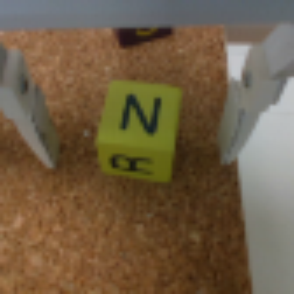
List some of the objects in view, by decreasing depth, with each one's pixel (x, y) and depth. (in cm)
dark maroon block: [127, 36]; 22.3 cm
yellow letter cube: [138, 127]; 16.0 cm

